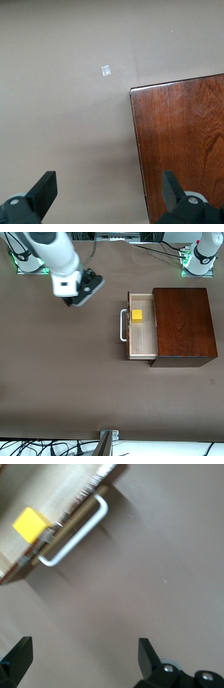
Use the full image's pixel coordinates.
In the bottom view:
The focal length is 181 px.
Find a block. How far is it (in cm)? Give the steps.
Position in the image: (29, 524)
Edges: (20, 514), (40, 533)
Apparent size = √((40 − 20)² + (533 − 514)²) = 28 px
Actual size ≈ 5.3 cm
Distance = focal length × actual size / apparent size = 181 × 5.3 / 28 = 34.3 cm
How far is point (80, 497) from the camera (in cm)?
29.9
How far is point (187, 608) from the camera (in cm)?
46.1
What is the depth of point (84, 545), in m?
0.49
